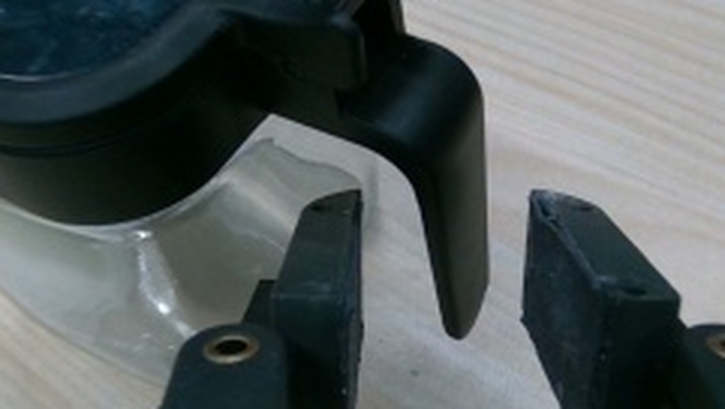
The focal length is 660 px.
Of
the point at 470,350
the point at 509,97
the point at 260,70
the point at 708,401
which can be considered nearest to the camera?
the point at 708,401

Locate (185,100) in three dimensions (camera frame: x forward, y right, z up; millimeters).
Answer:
(77, -21, 12)

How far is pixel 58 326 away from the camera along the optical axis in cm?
15.1

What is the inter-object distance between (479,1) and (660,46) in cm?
6.0

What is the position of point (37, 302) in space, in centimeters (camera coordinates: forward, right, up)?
(15.4, -7.5, -2.3)

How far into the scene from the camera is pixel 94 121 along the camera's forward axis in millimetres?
72

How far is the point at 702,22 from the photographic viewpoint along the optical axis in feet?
0.679

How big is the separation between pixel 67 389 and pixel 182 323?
2.7 centimetres

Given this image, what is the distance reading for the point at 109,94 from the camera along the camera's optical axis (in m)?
0.073

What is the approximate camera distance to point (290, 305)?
71 millimetres

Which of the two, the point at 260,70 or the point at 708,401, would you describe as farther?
the point at 260,70

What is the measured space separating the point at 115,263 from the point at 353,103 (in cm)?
9.4

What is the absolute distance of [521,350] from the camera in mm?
142

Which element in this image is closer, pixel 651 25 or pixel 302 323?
pixel 302 323

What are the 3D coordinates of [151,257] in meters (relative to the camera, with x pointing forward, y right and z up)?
(0.155, -0.049, -0.012)

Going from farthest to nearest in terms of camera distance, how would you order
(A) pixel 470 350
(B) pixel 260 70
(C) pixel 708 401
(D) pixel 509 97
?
(D) pixel 509 97, (A) pixel 470 350, (B) pixel 260 70, (C) pixel 708 401

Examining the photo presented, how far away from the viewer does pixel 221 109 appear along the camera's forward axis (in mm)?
82

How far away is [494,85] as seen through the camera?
0.632 ft

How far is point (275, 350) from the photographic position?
67 millimetres

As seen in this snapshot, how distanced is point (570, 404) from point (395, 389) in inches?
2.38

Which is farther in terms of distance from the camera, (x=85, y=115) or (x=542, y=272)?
(x=542, y=272)

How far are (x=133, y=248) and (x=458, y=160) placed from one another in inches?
3.76
